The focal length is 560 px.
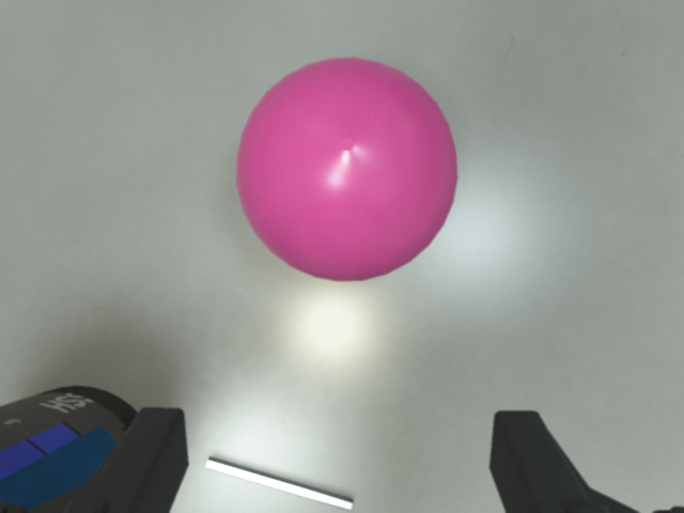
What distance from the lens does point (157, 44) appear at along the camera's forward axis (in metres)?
0.209

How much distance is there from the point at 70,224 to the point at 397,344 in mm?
126

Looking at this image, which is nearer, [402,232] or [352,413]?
[402,232]

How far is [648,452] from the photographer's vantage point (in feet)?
0.653

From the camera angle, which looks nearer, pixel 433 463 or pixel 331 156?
pixel 331 156

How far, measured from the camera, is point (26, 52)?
0.209 metres

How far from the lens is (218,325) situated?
0.202 m

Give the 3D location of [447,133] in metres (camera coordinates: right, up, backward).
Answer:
(0.029, 0.034, -0.156)

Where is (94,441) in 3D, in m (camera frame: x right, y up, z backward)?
(-0.072, -0.054, -0.163)

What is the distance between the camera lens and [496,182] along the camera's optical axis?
0.205 meters

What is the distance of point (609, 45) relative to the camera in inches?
8.21

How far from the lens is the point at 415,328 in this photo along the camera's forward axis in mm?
202

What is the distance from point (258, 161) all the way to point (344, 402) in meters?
0.096

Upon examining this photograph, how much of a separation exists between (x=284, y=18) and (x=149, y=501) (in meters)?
0.172

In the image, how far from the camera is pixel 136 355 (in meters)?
0.201

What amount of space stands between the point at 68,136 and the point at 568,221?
0.609 feet

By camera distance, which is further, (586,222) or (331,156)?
(586,222)
